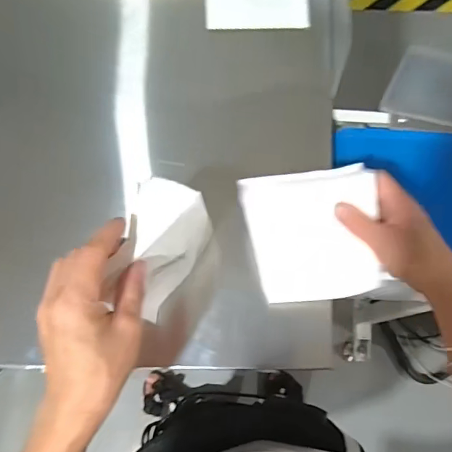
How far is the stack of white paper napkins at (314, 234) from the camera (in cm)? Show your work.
Edge pixels: (247, 231), (379, 213)
Physical size: about 12.5 cm
Size in the image = sqrt((379 - 247)^2 + (231 - 213)^2) = 133 px
Focal length: about 440 px
Distance from the camera = focal length * physical size / size in the image = 440 * 12.5 / 133 = 41.4 cm
